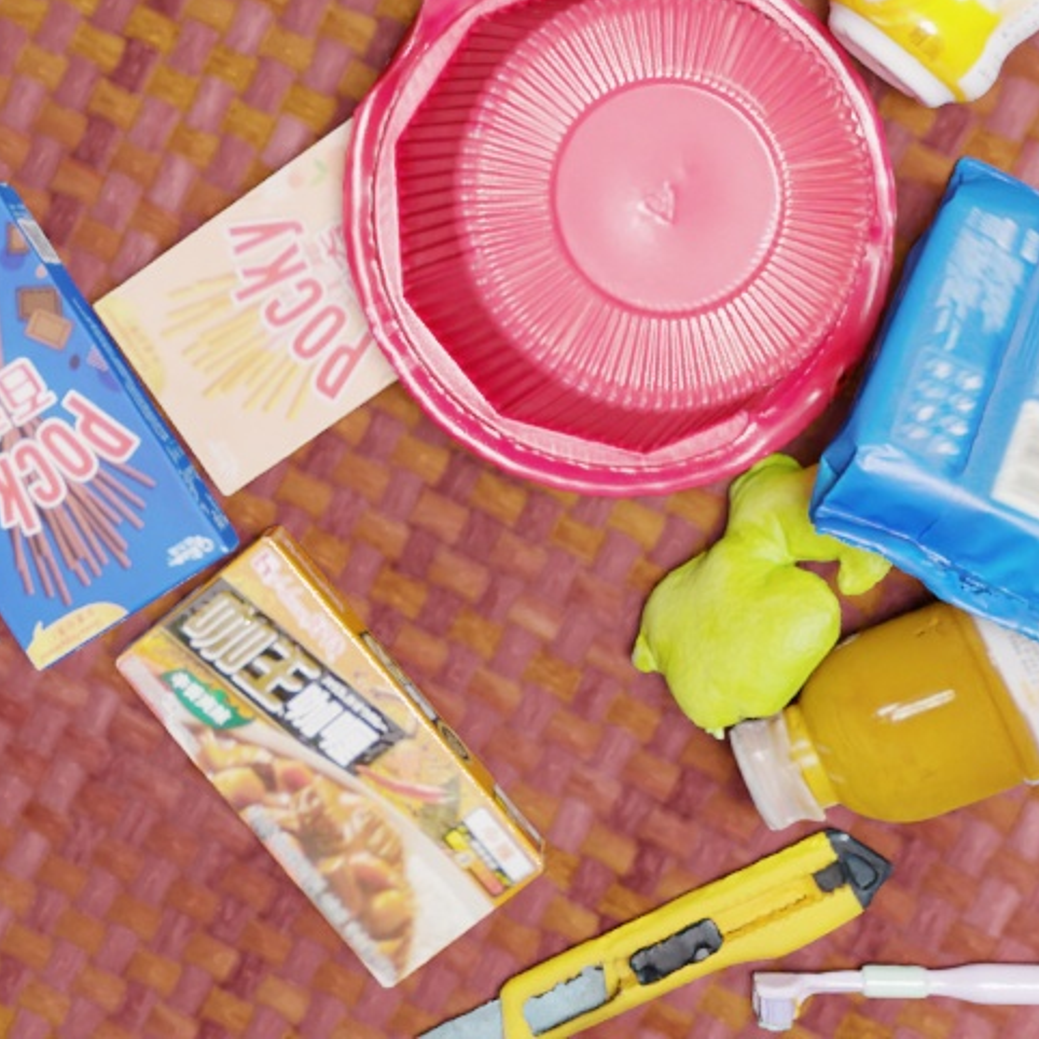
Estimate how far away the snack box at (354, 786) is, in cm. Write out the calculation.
Edge pixels: (192, 592), (473, 925)
Physical size ≈ 15.7 cm
Apparent size = sqrt((473 - 192)^2 + (925 - 592)^2) = 436 px
Focal length ≈ 1980 px
Depth = focal length * physical size / apparent size = 1980 * 15.7 / 436 = 71.3 cm
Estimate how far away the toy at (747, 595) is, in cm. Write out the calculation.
Edge pixels: (815, 468), (659, 674)
Physical size ≈ 8.7 cm
Apparent size = sqrt((815 - 659)^2 + (674 - 468)^2) = 258 px
Depth = focal length * physical size / apparent size = 1980 * 8.7 / 258 = 66.8 cm
